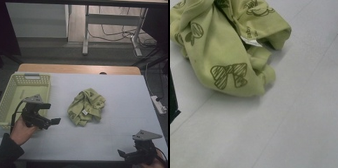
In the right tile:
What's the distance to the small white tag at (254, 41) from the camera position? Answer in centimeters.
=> 26.2 cm
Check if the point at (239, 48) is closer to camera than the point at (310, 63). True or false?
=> true
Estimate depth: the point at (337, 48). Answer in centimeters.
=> 37.2 cm
